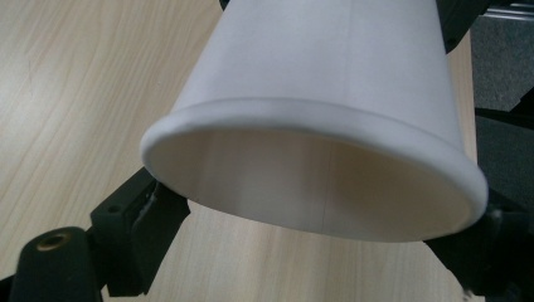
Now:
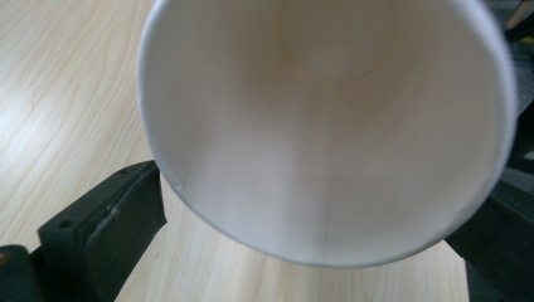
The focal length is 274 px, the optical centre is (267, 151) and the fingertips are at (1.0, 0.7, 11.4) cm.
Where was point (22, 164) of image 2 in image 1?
[25, 135]
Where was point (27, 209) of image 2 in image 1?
[34, 182]
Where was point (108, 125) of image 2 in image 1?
[109, 93]
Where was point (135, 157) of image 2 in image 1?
[138, 126]
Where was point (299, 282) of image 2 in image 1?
[309, 249]
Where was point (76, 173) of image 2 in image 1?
[80, 144]
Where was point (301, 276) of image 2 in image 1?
[311, 243]
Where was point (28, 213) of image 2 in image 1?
[36, 185]
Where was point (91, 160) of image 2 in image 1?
[94, 130]
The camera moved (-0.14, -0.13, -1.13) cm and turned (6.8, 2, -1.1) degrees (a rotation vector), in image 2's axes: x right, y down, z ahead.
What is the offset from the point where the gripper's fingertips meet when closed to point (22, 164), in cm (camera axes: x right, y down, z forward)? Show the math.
In image 1: (25, 135)
Lens distortion: small
With the camera's turn undone = (25, 135) rotated by (-6.8, -2, 1.1) degrees = (8, 163)
Parallax in x = 8 - 22 = -14 px
Pixels from centre = 8 - 267 = -259 px
Depth = (focal length · move right - pixels from centre · move ahead) / parallax = (274 · (-0.14) - (-259) · (-1.13)) / (-14) = (-38.36 - 292.67) / (-14) = -331.03 / (-14) = 23.6 cm
Right of the camera ≈ -21.3 cm
Down from the camera ≈ 1.1 cm
From the fingertips = (right, down, depth) - fingertips = (-21.3, 1.1, 23.6) - (1.0, 0.7, 11.4) = (-22.3, 0.4, 12.2) cm
Between the fingers? no
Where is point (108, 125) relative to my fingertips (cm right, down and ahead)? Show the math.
In image 1: (109, 93)
Lens distortion: small
With the camera's turn undone = (109, 93) rotated by (-6.8, -2, 1.1) degrees = (100, 122)
Parallax in x = 100 - 108 = -8 px, too small to triangulate
Depth ≈ 26.3 cm
Right of the camera = (x - centre x) · depth / focal length = (108 - 267) · 26.3 / 274 = -15.3 cm
Down from the camera = (y - centre y) · depth / focal length = (125 - 151) · 26.3 / 274 = -2.5 cm
From the fingertips = (right, down, depth) - fingertips = (-15.3, -2.5, 26.3) - (1.0, 0.7, 11.4) = (-16.3, -3.2, 14.9) cm
Between the fingers? no
